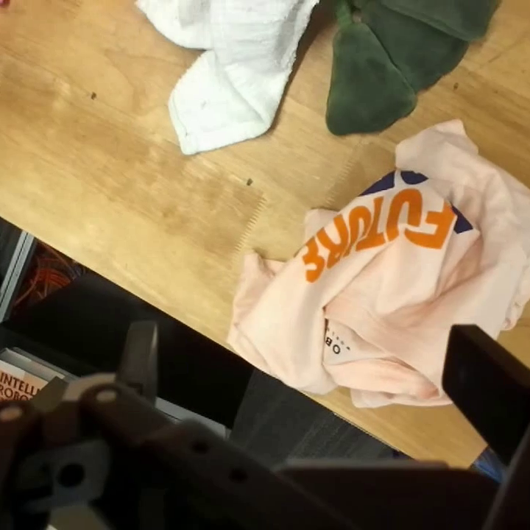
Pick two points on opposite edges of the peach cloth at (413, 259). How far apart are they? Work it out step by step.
Actual size ≈ 21.9 cm
Opposite edges: (292, 386), (501, 169)
Size in the image = sqrt((501 - 292)^2 + (386 - 169)^2) = 301 px
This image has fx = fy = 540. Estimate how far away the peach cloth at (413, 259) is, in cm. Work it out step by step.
Distance from the camera = focal length * actual size / size in the image = 540 * 21.9 / 301 = 39.3 cm
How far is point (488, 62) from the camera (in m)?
0.40
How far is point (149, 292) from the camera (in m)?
0.52
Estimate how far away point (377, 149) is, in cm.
43.4
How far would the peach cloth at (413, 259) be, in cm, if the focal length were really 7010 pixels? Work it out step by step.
Distance from the camera = focal length * actual size / size in the image = 7010 * 21.9 / 301 = 510.0 cm
